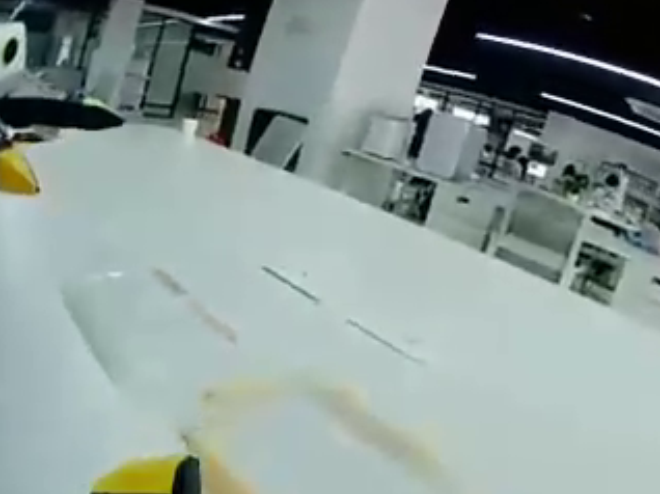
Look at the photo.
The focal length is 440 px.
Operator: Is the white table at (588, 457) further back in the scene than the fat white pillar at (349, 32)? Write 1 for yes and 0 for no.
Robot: 0
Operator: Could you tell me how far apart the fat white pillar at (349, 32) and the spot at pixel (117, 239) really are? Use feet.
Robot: ~9.4 feet.
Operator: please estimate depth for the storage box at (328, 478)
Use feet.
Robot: ~1.0 feet.
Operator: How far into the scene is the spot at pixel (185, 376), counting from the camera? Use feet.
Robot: ~1.2 feet.
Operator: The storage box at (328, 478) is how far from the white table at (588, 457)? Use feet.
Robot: ~0.9 feet.
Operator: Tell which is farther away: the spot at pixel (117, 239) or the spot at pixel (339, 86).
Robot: The spot at pixel (339, 86).
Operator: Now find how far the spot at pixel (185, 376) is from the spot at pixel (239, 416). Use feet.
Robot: ~0.2 feet.
